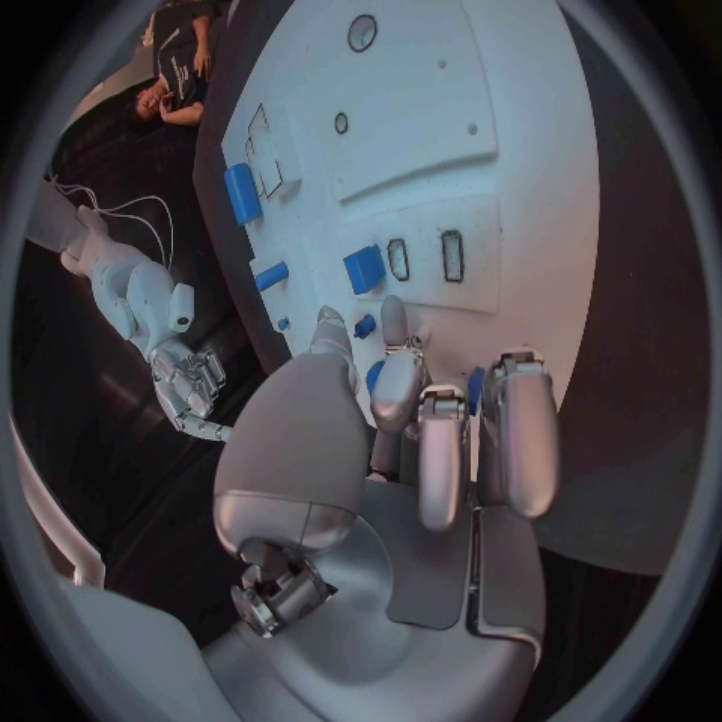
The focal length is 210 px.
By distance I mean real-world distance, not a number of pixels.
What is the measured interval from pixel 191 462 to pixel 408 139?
1.301 meters

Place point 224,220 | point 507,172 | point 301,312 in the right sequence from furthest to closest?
point 224,220 → point 301,312 → point 507,172

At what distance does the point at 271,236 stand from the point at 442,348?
218 millimetres

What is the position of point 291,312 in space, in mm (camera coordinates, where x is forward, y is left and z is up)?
(247, 93, 52)

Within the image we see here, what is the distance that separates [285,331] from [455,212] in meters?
0.258

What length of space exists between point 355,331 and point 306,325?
0.089 meters

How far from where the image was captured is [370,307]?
0.174 metres

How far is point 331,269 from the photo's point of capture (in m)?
0.178

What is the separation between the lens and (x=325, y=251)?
6.78 inches

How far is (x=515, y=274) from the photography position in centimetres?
8.9

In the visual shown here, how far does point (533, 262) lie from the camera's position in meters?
0.079

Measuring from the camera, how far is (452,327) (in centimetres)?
13.3

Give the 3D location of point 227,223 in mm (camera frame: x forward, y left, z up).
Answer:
(310, 266, 218)

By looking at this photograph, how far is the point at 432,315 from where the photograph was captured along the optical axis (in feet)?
0.457

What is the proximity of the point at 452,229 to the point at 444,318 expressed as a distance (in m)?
0.051

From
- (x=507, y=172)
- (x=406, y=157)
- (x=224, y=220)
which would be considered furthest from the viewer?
(x=224, y=220)

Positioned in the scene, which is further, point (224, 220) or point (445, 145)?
point (224, 220)

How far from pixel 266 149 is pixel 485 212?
0.593ft

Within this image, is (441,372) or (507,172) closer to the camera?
(507,172)

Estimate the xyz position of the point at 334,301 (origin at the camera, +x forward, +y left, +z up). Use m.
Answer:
(0.198, 0.029, 0.049)

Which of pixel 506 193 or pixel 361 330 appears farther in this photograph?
pixel 361 330

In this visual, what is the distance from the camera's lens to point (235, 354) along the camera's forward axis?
3.301 feet

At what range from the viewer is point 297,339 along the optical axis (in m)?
0.273
